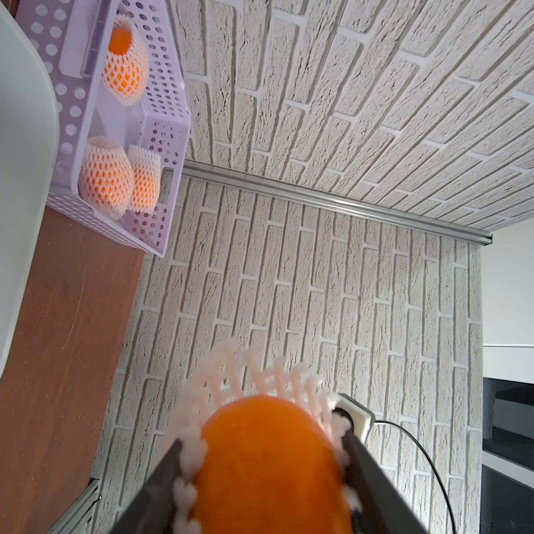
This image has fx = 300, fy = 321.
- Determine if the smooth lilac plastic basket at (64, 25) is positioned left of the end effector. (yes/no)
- Yes
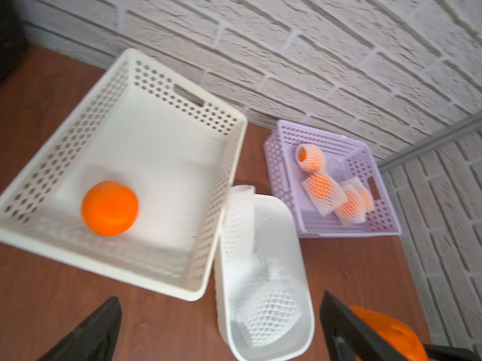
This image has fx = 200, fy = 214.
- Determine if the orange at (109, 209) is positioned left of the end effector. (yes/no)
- Yes
